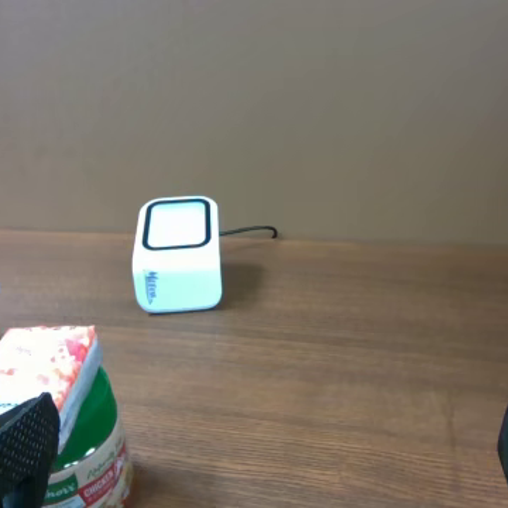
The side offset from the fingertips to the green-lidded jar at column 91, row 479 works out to 102 mm left.
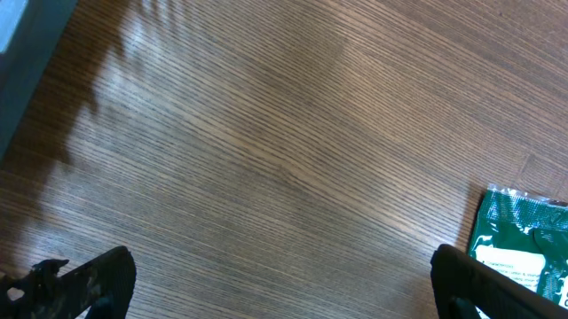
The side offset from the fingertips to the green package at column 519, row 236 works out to 179 mm right.
